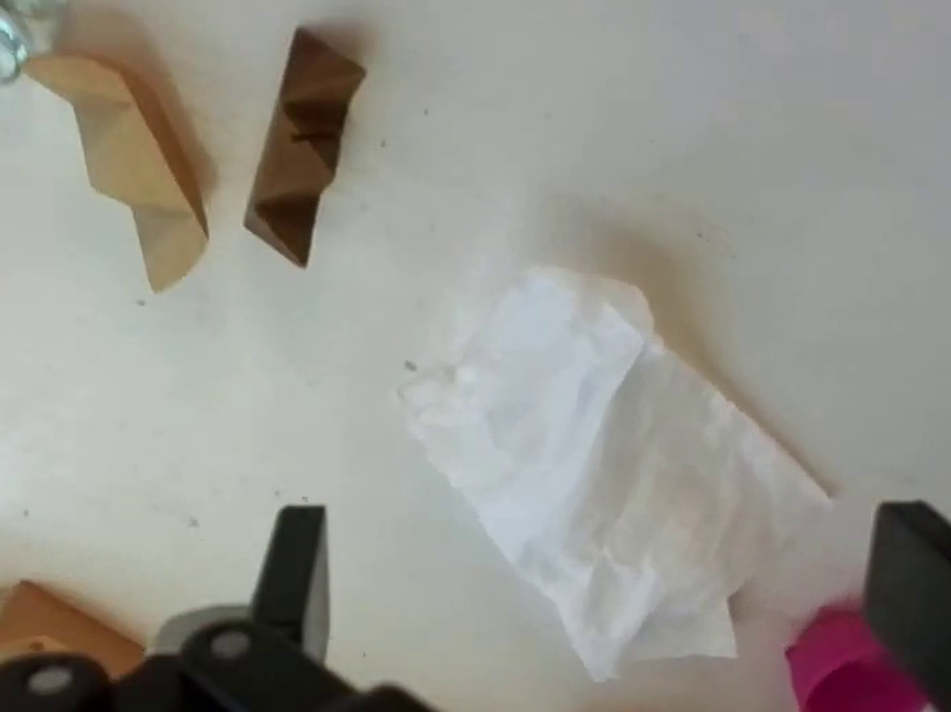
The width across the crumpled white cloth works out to 3.9 in.
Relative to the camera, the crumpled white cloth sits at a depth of 14.5 in.
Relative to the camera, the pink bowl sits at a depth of 16.5 in.
